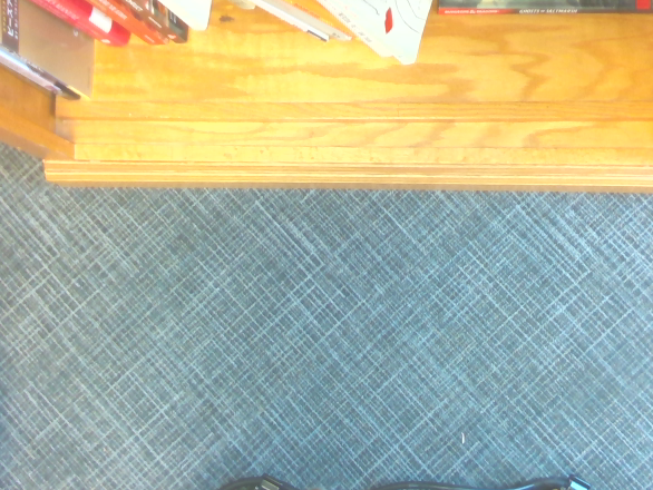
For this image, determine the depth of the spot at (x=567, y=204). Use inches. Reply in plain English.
Estimated at 15.0 inches.
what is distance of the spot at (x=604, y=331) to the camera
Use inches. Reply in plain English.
14.8 inches from the camera.
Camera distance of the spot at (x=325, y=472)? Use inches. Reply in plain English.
The camera is 15.0 inches from the spot at (x=325, y=472).
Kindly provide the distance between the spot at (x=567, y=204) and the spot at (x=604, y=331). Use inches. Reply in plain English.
My estimate is 2.9 inches.
